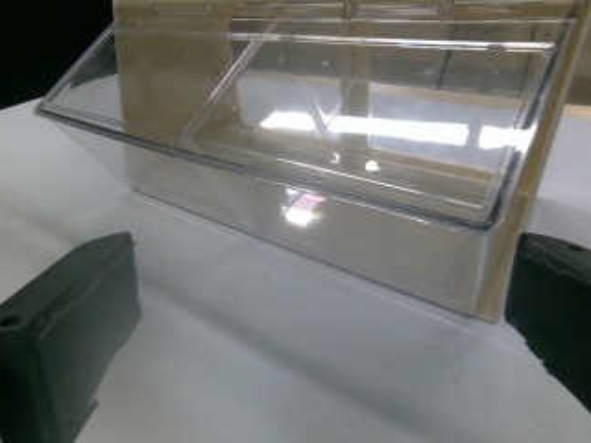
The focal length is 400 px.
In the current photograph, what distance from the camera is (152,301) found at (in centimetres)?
20.7

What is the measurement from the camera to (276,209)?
0.202 meters

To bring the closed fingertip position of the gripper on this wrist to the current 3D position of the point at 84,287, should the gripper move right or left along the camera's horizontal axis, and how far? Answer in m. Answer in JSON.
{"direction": "left", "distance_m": 0.042}

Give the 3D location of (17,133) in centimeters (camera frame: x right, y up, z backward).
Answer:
(-31.4, 9.9, -44.0)

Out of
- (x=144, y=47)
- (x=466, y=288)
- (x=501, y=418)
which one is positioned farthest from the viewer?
(x=144, y=47)

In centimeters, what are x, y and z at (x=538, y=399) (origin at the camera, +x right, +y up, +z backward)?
(9.0, -6.6, -15.0)

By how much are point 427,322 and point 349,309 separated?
0.116 ft

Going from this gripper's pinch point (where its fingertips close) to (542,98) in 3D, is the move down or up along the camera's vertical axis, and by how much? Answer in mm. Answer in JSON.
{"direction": "up", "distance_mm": 45}

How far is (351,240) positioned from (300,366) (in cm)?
6.1

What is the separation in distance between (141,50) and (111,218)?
115 millimetres

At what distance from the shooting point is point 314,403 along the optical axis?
0.507 ft

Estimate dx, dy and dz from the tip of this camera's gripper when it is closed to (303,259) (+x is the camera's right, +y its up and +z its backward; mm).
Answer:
(-1, -15, -115)

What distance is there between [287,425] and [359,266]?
8.7 centimetres

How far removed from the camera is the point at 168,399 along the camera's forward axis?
0.160 metres

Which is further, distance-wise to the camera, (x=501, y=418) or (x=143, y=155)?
(x=143, y=155)

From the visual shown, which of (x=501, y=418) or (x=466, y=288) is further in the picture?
(x=466, y=288)

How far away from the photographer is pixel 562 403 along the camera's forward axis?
0.148 metres

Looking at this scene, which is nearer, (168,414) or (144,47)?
(168,414)

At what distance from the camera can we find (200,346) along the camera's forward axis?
0.594 ft

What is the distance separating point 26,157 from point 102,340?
39.1 centimetres

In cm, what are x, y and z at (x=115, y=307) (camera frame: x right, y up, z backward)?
(-3.5, -1.7, -7.6)

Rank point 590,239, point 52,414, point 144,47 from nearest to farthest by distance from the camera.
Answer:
point 52,414
point 590,239
point 144,47

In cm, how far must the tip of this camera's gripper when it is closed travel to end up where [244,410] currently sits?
8.3

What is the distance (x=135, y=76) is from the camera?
26.3 centimetres

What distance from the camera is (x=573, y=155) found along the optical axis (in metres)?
0.308

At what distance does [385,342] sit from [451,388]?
0.104ft

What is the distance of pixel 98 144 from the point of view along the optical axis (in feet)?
0.806
